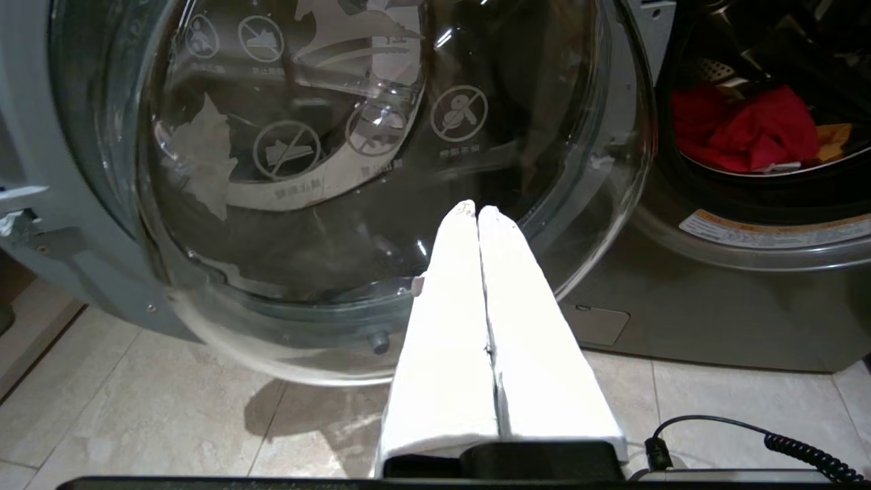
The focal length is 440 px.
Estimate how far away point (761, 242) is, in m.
0.612
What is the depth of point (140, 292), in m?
0.358
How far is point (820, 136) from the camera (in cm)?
64.6
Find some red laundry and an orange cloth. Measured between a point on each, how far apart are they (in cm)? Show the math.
Red laundry: at (751, 135), depth: about 64.3 cm
Orange cloth: at (833, 133), depth: about 64.7 cm
Gap in the image plane: about 12.3 cm
Depth gap = 64.7 - 64.3 = 0.4 cm
Straight-line distance = sqrt(gap in the image plane^2 + depth gap^2) = sqrt(12.3^2 + 0.4^2) = 12.3 cm
